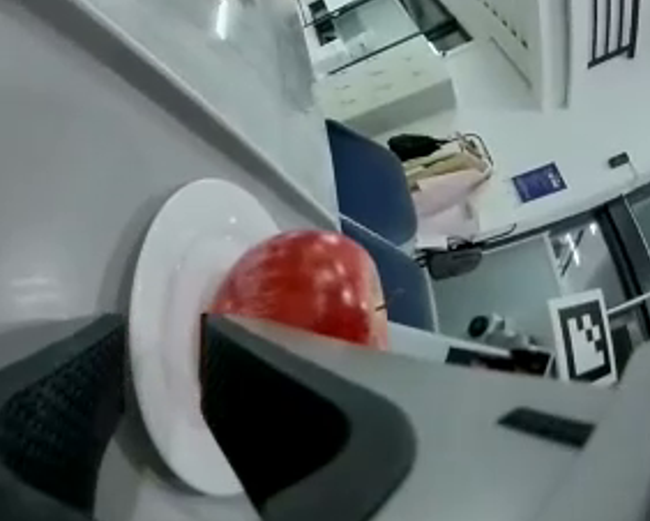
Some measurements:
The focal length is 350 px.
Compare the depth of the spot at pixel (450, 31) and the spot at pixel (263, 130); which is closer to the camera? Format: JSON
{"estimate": "spot at pixel (263, 130)"}
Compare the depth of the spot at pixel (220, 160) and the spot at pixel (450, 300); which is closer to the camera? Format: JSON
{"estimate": "spot at pixel (220, 160)"}
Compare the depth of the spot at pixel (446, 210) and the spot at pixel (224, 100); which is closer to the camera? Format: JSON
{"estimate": "spot at pixel (224, 100)"}
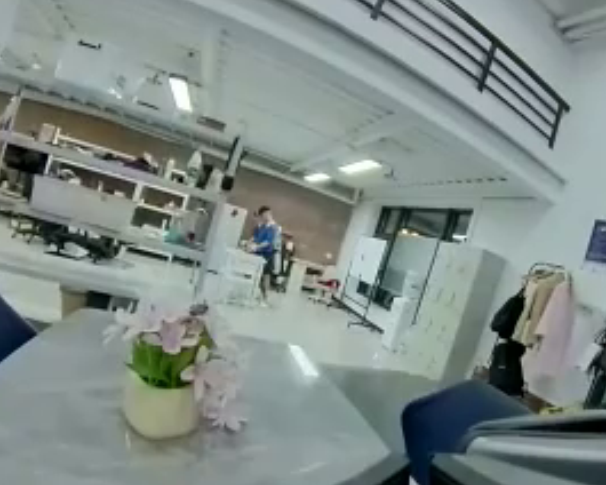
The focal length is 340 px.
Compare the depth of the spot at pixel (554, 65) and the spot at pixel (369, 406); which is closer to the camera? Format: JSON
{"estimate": "spot at pixel (369, 406)"}
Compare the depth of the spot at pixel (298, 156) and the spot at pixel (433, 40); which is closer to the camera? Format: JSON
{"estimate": "spot at pixel (433, 40)"}
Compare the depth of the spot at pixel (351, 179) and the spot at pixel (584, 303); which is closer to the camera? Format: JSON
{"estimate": "spot at pixel (584, 303)"}
